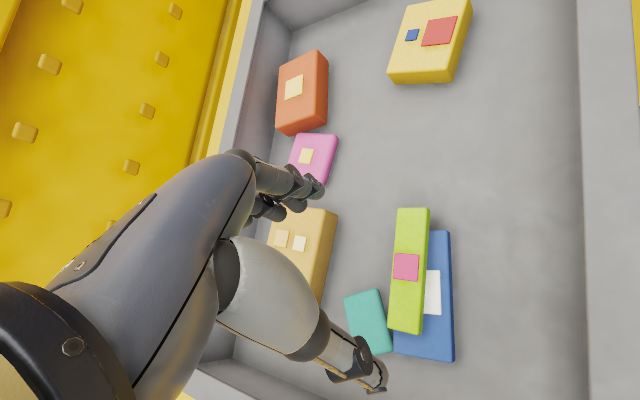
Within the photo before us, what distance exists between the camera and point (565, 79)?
32.4 centimetres

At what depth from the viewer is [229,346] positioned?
47.9cm

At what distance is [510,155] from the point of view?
0.335m

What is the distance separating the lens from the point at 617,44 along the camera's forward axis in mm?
236

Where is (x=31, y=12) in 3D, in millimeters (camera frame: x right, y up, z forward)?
(-485, 315, 537)

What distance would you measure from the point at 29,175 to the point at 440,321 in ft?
2.171

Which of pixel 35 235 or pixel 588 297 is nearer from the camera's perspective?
pixel 588 297

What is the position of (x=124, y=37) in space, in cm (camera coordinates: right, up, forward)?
(-40.0, 33.3, 65.5)

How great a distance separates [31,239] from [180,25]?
1.798ft

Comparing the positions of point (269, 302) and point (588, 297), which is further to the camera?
point (588, 297)

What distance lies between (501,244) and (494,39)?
0.794 feet

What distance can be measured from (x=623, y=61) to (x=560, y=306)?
0.657 ft

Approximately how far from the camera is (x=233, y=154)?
0.443 ft

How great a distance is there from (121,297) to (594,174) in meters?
0.284

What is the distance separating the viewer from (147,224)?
0.089 metres

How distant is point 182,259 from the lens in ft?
0.272

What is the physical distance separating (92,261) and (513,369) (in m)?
0.341

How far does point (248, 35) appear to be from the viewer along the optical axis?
1.751ft

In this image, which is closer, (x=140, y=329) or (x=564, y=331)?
(x=140, y=329)

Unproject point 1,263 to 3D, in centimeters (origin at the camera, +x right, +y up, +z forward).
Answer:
(-50.3, -10.0, 50.5)

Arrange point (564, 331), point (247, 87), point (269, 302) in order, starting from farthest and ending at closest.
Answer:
point (247, 87), point (564, 331), point (269, 302)

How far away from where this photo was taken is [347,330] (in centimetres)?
38.9

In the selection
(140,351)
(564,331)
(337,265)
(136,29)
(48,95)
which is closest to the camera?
(140,351)
